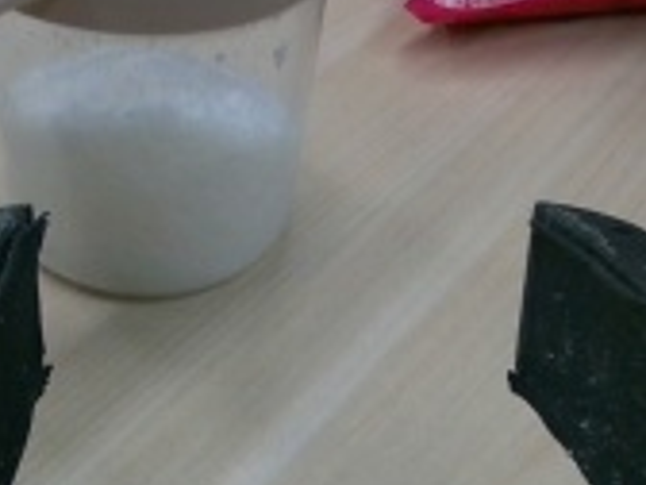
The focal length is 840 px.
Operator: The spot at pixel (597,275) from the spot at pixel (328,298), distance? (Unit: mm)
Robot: Around 124 millimetres, point to point.
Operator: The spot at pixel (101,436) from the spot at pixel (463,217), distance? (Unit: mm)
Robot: Around 117 millimetres, point to point.
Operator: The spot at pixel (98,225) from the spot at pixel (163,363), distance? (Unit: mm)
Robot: Around 35 millimetres, point to point.
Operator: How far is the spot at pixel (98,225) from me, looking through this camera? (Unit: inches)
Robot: Maybe 7.1 inches.
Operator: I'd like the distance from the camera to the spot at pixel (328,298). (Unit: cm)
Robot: About 20.9 centimetres from the camera.
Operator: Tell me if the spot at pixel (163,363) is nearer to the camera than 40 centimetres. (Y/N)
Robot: Y
